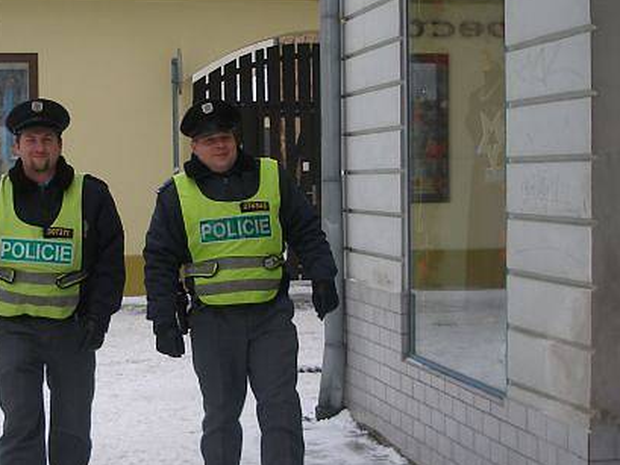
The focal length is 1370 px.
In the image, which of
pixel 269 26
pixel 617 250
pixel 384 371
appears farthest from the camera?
pixel 269 26

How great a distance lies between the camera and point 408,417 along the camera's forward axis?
6.81m

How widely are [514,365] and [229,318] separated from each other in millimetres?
1137

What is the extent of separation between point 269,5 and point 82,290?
30.2 ft

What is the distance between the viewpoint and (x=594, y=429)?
15.8 ft

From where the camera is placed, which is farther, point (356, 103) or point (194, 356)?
point (356, 103)

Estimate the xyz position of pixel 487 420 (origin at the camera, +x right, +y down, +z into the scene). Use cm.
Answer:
(73, 78, 572)

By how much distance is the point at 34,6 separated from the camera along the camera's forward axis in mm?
13781

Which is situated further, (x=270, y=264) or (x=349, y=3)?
(x=349, y=3)

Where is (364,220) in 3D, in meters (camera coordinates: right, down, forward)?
(0.29, -0.07, 7.49)

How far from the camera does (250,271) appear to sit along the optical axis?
545cm

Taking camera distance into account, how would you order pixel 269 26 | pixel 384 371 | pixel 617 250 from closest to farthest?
1. pixel 617 250
2. pixel 384 371
3. pixel 269 26

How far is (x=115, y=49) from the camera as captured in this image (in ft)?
45.7

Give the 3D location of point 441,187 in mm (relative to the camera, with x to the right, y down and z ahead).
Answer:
(625, -216, 6577)

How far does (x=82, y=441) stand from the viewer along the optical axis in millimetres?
5762

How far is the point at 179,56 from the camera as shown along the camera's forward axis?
46.0 feet

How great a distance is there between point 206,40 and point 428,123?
306 inches

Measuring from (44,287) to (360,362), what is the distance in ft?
8.73

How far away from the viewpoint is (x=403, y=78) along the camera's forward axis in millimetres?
6810

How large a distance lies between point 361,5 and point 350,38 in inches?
10.5

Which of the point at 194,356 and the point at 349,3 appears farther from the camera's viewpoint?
the point at 349,3

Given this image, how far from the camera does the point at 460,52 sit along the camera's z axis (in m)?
6.31

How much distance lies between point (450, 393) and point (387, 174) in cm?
138
